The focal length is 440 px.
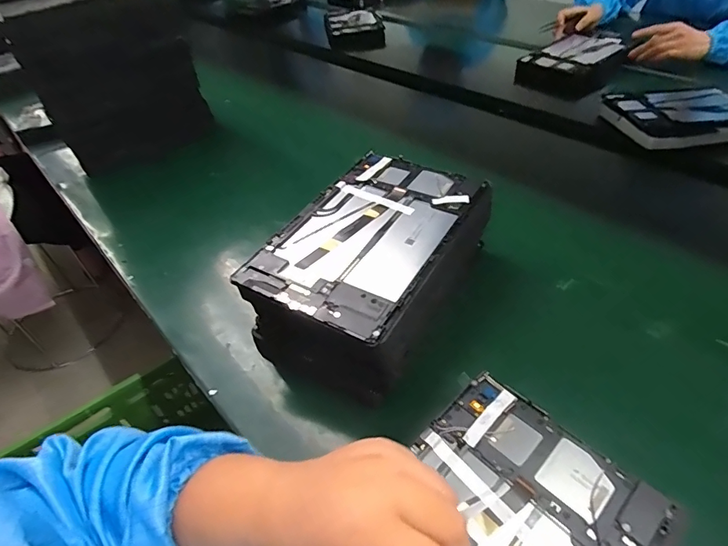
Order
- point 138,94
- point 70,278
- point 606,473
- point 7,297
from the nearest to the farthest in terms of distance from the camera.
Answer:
point 606,473 < point 138,94 < point 7,297 < point 70,278

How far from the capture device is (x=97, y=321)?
1.554 meters

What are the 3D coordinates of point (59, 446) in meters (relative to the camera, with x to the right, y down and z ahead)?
(-0.222, 0.127, 0.322)

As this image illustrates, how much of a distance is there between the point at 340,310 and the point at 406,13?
1.656m

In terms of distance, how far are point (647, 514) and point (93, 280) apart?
1853mm

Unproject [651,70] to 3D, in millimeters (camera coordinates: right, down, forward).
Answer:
(618, -436, 950)

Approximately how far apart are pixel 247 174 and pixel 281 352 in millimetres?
696

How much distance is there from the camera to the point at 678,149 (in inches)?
27.37

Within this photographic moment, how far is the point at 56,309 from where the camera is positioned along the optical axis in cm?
148.7

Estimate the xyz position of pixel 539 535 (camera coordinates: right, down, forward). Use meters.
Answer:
(0.111, 0.165, 0.278)

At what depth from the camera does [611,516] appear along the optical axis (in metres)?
0.279

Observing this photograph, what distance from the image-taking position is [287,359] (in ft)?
1.453

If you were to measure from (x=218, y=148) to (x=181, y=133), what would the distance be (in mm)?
77

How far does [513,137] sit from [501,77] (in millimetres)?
1212

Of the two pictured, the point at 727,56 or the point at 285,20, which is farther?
the point at 285,20

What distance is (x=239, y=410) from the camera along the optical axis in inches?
16.77

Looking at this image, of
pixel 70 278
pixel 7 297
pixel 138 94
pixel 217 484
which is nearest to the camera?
pixel 217 484

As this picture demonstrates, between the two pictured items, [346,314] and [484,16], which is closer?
[346,314]

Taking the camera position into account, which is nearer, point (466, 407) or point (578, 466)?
point (578, 466)

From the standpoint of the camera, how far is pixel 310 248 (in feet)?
1.352

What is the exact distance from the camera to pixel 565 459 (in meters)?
0.309

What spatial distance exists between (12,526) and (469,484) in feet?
0.835

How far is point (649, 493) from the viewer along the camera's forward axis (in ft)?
0.938
